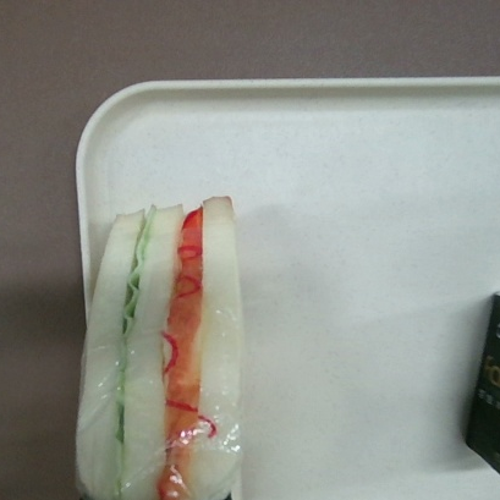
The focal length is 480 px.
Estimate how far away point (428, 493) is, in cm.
22.6
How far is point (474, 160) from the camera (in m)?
0.204
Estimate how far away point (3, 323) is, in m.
0.210
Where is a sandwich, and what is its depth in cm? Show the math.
Position in the image: (160, 393)
Opposite edges: (81, 391), (240, 392)
Span in pixels = √((240 − 81)² + (392 − 391)²) = 159 px
True span ≈ 4.2 cm
Distance from the camera = focal length × true span / span in pixels = 480 × 4.2 / 159 = 12.7 cm
